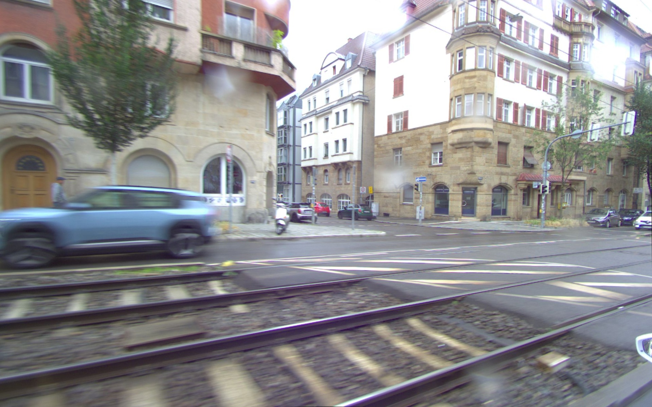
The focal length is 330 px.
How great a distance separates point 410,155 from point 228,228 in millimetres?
24234

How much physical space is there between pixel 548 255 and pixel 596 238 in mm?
7070

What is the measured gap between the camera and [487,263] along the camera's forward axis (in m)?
7.69

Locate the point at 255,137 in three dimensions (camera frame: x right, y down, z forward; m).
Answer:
(-3.51, -3.16, 16.13)

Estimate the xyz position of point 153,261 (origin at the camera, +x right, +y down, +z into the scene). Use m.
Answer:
(-3.41, 1.04, 6.51)

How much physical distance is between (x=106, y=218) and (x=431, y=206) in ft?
83.0

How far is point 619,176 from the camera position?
38.9 m

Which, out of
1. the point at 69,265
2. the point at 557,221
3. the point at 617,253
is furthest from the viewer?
the point at 557,221

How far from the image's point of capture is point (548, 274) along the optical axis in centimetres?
674

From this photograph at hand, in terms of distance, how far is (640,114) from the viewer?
33533mm

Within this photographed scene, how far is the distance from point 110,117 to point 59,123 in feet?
12.7

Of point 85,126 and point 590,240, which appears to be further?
point 590,240

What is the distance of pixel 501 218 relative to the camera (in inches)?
1022

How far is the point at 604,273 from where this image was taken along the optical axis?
6.81 metres

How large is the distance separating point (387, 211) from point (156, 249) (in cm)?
2709

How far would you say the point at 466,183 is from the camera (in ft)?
85.8

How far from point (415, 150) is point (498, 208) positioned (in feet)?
27.0

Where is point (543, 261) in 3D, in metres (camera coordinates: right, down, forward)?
(5.21, 1.29, 8.08)

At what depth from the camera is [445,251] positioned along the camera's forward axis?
30.1 ft

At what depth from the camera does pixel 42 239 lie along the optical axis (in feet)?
20.8

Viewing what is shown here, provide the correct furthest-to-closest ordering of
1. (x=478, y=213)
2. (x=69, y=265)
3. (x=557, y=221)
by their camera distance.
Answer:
(x=478, y=213)
(x=557, y=221)
(x=69, y=265)

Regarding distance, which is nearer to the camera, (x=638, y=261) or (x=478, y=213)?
(x=638, y=261)

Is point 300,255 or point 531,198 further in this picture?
point 531,198
